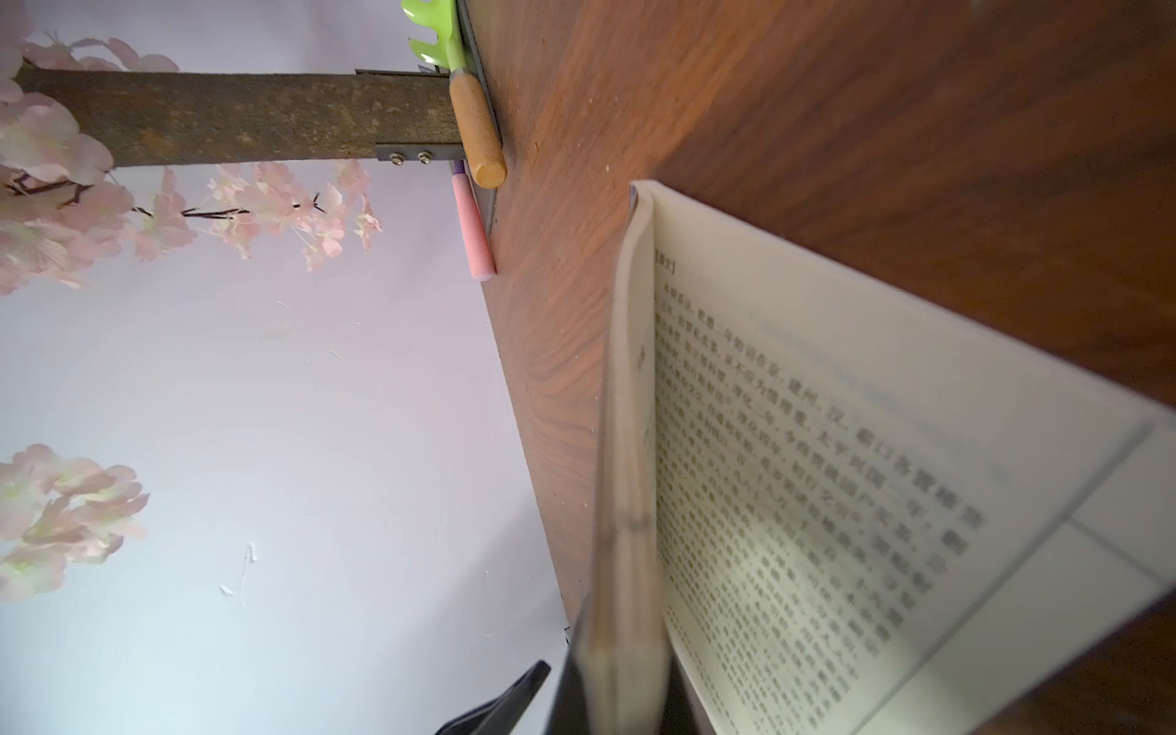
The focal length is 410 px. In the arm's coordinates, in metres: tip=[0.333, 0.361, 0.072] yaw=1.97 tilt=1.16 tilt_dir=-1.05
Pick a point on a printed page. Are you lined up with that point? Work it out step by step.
Printed page: at (827, 446)
Where the gripper would land if lowered vertically: (783, 522)
Gap right in the picture: about 0.004 m
Gap up in the picture: about 0.030 m
Picture right, in the arm's axes = (cos(yaw), sin(yaw)) = (cos(1.97), sin(1.97)) = (-0.389, 0.921)
Picture up, in the arm's axes = (-sin(yaw), cos(yaw)) = (-0.921, -0.389)
Move = gap right * picture right + gap up * picture up = 0.004 * (-0.389, 0.921) + 0.030 * (-0.921, -0.389) = (-0.029, -0.008) m
Goal = tip + move = (0.333, 0.361) + (-0.029, -0.008) = (0.304, 0.353) m
Length of the move = sqrt((-0.029)^2 + (-0.008)^2) = 0.030 m
Lined up (within 0.02 m)? 0.030 >= 0.02, so no
